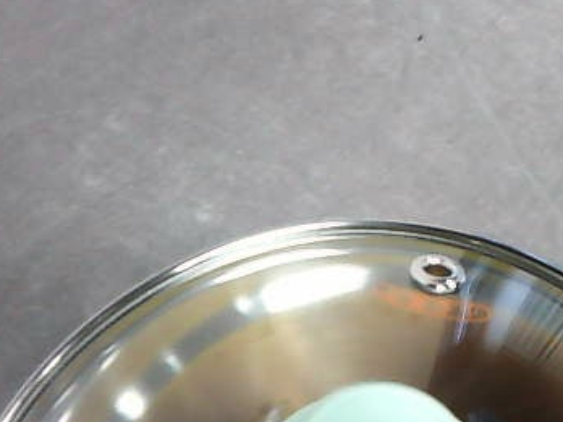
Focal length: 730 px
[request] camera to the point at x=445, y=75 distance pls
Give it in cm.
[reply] 44 cm
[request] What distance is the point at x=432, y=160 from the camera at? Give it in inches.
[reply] 16 in
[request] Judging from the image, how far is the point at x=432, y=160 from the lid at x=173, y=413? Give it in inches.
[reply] 11 in
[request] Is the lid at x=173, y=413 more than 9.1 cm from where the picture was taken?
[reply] yes
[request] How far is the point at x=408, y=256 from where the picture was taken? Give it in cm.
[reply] 18 cm
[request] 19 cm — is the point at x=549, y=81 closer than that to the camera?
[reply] no
